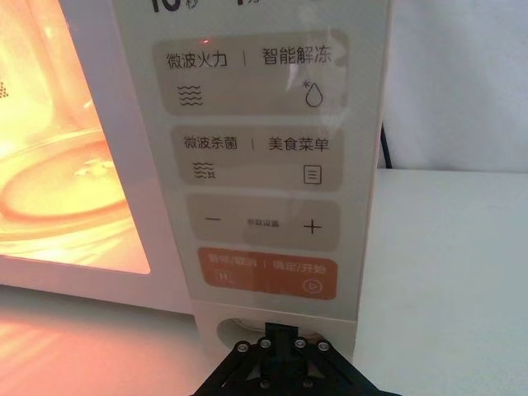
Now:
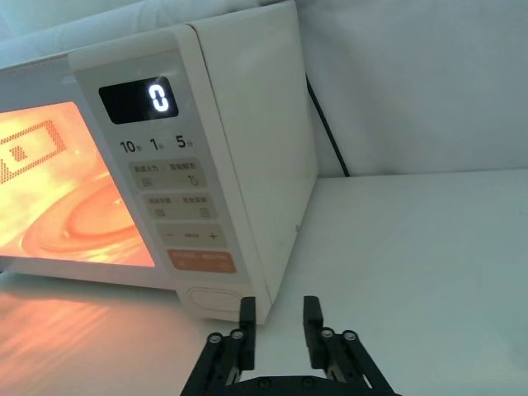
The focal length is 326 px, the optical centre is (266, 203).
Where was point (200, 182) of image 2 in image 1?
[330, 100]
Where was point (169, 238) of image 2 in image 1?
[210, 226]
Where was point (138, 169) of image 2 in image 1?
[176, 62]
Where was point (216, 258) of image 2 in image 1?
[302, 271]
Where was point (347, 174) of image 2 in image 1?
[390, 165]
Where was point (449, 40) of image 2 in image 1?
out of view
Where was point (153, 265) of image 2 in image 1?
[146, 271]
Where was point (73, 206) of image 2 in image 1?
[13, 174]
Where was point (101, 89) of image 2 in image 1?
out of view
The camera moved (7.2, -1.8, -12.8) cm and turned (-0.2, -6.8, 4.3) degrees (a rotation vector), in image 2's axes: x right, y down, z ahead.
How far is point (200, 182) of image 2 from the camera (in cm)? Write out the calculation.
Match in image 1: (330, 100)
Lens distortion: small
With the camera's turn undone = (330, 100) rotated by (0.2, 6.8, -4.3) degrees = (363, 90)
Disparity in x = 363 - 200 = 163 px
Pixels from centre = 363 - 266 = 97 px
Depth = (focal length * move right - pixels from centre * move ahead) / disparity = (326 * 7.2 - 97 * (-12.8)) / 163 = (2347.2 - (-1241.6)) / 163 = 3588.8 / 163 = 22.0 cm
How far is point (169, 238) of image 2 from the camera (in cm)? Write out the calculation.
Match in image 1: (210, 226)
Lens distortion: small
With the camera's turn undone = (210, 226) rotated by (0.2, 6.8, -4.3) degrees = (251, 227)
Disparity in x = 251 - 169 = 82 px
Pixels from centre = 251 - 266 = -15 px
Depth = (focal length * move right - pixels from centre * move ahead) / disparity = (326 * 7.2 - (-15) * (-12.8)) / 82 = (2347.2 - 192) / 82 = 2155.2 / 82 = 26.3 cm
